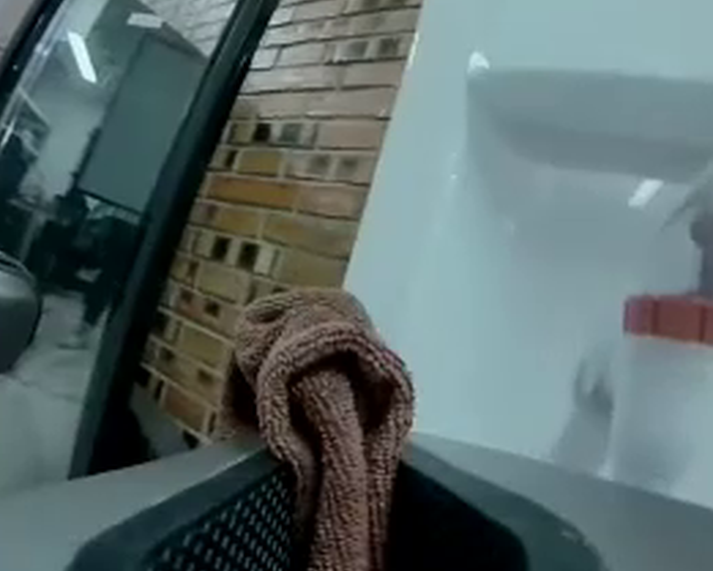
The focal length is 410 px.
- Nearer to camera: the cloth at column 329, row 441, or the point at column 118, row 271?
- the cloth at column 329, row 441
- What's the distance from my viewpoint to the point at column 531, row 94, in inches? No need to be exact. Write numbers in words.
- five inches
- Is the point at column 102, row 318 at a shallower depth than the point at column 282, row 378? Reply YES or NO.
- NO
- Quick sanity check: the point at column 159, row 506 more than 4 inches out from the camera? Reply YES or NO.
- NO
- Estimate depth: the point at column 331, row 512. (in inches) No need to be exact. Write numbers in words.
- three inches
